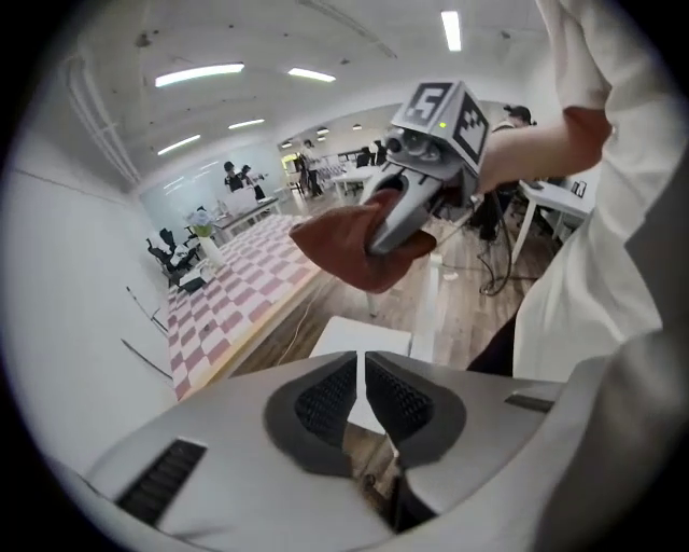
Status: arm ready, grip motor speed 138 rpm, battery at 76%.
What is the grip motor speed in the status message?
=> The grip motor speed is 138 rpm.
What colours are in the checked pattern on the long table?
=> The checked pattern is pinkish-red and white.
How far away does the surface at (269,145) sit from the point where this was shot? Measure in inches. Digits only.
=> 131.5
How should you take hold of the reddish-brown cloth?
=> Pinch a loose fold of it gently between your fingertips, keeping clear of the other gripper that is holding it.
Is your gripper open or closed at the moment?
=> Your gripper is nearly closed, with only a narrow gap between the fingertips.
